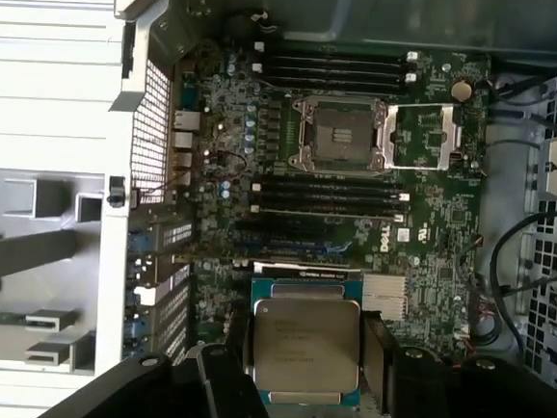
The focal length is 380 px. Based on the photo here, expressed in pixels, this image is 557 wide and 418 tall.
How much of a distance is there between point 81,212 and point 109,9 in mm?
220

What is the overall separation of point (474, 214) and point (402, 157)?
0.309 feet

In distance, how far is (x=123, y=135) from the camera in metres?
0.232

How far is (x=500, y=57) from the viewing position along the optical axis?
385 mm

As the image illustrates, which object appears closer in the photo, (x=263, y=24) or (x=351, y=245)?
(x=263, y=24)

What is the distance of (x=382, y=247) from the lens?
385 mm

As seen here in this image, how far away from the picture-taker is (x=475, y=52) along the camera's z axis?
377mm

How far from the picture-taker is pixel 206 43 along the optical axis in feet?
1.240

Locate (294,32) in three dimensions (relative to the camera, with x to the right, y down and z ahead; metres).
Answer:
(0.015, -0.172, 0.369)

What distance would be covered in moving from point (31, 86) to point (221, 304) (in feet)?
1.026

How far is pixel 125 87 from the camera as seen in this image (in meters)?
0.247

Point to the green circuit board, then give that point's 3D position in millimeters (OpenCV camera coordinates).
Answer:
(430,215), at (153, 6, 385)

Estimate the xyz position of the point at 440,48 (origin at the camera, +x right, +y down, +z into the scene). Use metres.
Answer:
(0.161, -0.159, 0.375)

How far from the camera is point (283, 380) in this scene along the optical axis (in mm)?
155

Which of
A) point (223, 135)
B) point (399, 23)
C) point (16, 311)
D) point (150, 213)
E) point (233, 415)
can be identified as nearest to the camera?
point (233, 415)

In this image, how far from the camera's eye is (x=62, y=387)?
0.423 meters

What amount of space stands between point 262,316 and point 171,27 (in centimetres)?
22.2

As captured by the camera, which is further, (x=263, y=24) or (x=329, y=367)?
(x=263, y=24)
